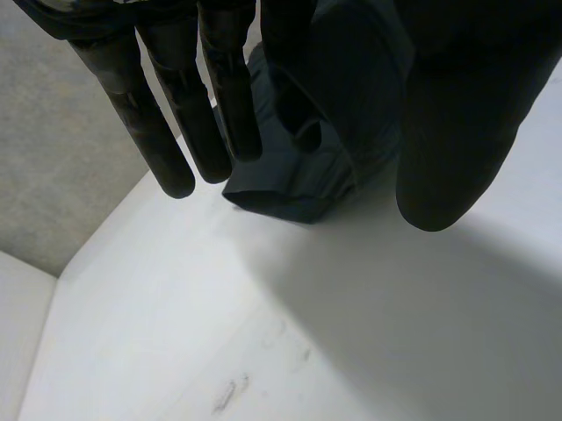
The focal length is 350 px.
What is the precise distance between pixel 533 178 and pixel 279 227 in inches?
5.91

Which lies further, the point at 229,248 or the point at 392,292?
the point at 229,248

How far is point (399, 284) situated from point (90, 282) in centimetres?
45.8

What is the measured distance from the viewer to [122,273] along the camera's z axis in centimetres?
40.7

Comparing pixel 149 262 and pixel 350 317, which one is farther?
pixel 149 262

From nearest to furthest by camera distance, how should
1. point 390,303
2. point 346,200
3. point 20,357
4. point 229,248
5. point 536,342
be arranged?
point 536,342 < point 390,303 < point 346,200 < point 229,248 < point 20,357

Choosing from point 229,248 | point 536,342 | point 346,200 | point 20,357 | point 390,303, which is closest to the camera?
point 536,342

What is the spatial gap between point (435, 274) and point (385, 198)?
60 millimetres

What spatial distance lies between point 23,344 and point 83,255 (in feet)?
0.59

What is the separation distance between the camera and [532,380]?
0.11 meters

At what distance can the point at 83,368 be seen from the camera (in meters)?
0.32

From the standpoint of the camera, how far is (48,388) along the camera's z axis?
35.4 cm

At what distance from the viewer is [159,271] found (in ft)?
1.10

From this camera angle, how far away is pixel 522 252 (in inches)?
5.38

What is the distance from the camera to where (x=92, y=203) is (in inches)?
25.56

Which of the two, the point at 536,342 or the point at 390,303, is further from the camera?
the point at 390,303

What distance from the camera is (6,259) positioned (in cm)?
59.2

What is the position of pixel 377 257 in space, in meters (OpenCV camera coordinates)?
(0.049, 0.022, 0.175)

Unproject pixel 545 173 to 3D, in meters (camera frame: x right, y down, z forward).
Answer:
(0.117, -0.018, 0.151)

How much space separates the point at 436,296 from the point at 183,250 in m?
0.24

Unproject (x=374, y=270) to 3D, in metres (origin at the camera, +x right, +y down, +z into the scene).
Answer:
(0.046, 0.029, 0.171)

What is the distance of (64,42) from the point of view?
55.5 centimetres

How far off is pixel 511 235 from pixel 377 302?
63 millimetres
